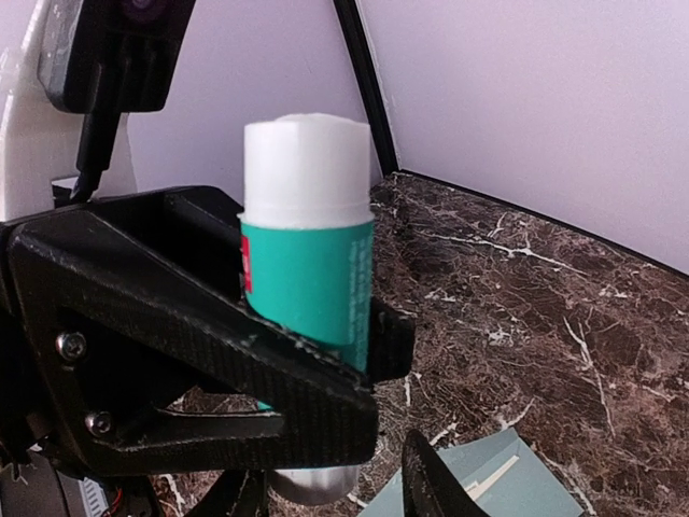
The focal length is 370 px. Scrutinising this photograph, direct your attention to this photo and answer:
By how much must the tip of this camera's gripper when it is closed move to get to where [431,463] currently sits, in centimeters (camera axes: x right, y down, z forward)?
(2.2, -0.6, -2.0)

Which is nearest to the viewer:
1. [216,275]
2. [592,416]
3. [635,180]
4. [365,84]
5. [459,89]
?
[216,275]

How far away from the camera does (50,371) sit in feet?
0.20

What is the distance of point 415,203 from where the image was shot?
26.53 inches

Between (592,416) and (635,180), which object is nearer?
(592,416)

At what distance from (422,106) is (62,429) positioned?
2.321ft

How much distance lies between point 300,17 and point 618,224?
640mm

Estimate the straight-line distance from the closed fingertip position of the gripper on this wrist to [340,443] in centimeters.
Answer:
4.3

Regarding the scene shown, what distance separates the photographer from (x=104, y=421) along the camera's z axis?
6.9 centimetres

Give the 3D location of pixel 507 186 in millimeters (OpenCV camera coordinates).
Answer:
(310, -129, 604)

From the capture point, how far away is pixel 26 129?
7.3 cm

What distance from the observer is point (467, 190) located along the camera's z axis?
0.66 m

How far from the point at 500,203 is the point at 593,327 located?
29.4cm

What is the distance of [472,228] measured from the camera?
1.898 feet

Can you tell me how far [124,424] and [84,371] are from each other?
0.02 m

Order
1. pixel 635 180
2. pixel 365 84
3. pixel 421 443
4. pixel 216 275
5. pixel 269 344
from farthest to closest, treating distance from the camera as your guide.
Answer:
pixel 365 84, pixel 635 180, pixel 216 275, pixel 421 443, pixel 269 344

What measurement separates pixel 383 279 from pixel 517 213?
0.853 feet

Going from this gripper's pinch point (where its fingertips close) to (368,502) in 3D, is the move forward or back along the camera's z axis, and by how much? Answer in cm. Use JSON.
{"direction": "forward", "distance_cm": 23.0}

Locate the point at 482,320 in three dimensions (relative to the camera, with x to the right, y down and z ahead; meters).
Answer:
(0.192, 0.079, 0.448)

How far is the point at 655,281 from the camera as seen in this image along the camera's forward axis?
1.266 feet

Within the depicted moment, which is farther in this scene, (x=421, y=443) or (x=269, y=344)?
(x=421, y=443)

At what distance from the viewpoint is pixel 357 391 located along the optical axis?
5.5 centimetres

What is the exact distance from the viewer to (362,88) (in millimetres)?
700

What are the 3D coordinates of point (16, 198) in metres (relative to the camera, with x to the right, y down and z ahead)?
(-0.088, -0.017, 0.075)

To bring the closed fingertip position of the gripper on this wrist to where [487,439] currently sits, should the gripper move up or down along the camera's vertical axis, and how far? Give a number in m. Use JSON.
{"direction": "down", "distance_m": 0.135}

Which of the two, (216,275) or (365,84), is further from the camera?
(365,84)

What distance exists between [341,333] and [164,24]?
90 mm
